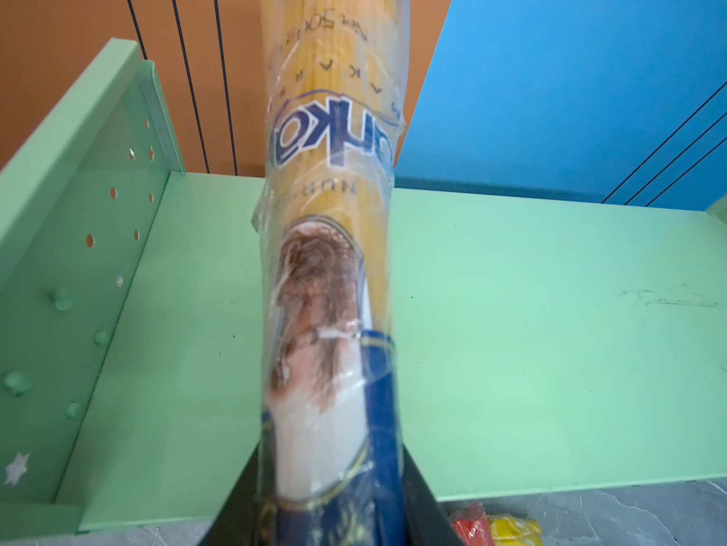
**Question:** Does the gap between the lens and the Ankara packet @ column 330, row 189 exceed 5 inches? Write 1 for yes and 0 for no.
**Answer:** 0

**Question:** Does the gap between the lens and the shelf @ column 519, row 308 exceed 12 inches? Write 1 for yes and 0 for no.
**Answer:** 0

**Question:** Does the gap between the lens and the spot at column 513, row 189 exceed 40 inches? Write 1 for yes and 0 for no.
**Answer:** 0

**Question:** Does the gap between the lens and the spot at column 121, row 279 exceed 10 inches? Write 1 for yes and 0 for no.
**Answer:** 0

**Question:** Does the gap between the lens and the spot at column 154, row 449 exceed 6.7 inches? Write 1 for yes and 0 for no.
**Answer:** 0

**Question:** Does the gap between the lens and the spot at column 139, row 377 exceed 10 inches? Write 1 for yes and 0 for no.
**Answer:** 0

